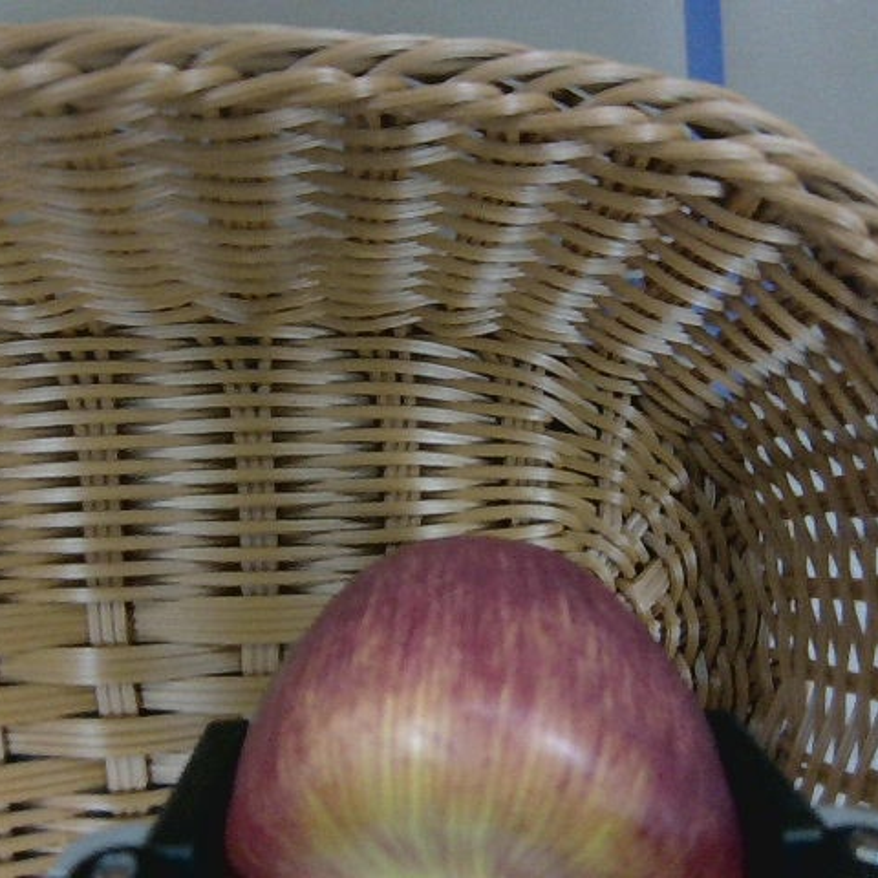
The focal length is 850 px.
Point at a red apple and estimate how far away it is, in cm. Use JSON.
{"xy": [483, 714], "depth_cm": 11.3}
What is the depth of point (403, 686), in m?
0.12
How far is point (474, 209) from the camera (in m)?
0.17
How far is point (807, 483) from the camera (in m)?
0.20
